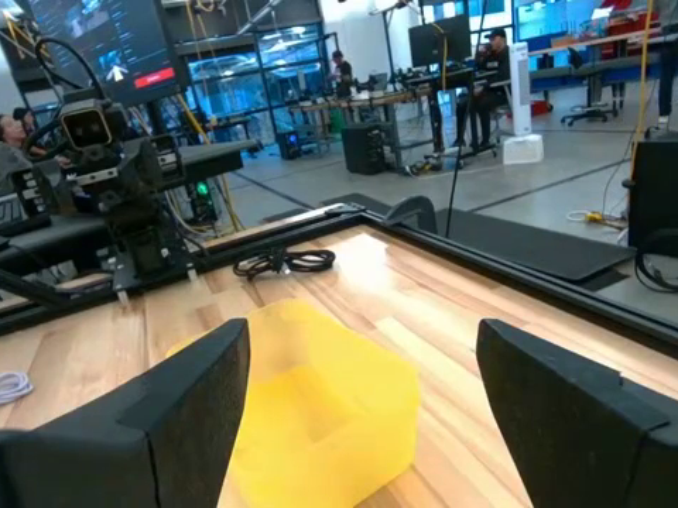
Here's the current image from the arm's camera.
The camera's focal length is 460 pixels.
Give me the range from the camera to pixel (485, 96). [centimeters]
Estimated at 454.3cm.
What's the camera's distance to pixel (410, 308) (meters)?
0.517m from the camera.
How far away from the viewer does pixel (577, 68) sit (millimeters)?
Estimated at 5357mm.
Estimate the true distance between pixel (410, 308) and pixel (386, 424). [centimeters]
approx 25.2cm
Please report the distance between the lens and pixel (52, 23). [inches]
Estimated at 49.0in.
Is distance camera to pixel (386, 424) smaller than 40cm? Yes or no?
yes
